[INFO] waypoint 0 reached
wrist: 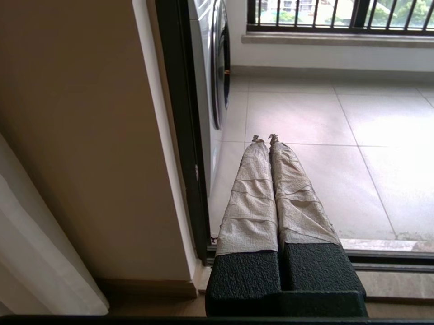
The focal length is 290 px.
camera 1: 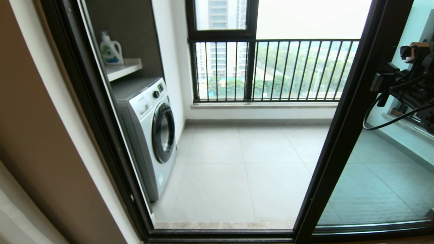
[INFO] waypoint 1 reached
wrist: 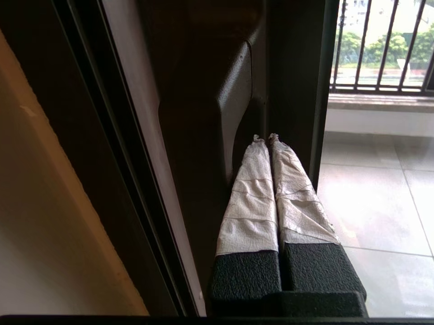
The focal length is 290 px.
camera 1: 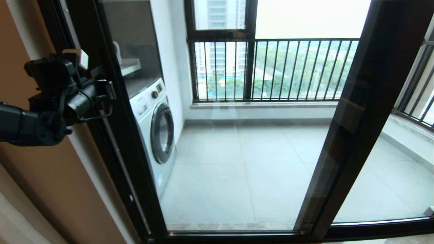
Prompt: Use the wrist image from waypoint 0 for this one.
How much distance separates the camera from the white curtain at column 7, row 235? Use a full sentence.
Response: Measured from the camera, the white curtain at column 7, row 235 is 0.69 m away.

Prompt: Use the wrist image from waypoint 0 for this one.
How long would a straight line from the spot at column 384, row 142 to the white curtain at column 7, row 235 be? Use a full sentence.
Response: Between the spot at column 384, row 142 and the white curtain at column 7, row 235, the distance is 1.76 m.

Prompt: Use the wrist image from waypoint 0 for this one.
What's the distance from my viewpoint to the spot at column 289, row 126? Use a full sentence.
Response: The z-distance from the camera to the spot at column 289, row 126 is 1.81 m.

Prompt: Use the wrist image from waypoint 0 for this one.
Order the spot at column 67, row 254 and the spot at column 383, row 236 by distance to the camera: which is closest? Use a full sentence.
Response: From the camera's viewpoint, the closer of the spot at column 67, row 254 and the spot at column 383, row 236 is the spot at column 67, row 254.

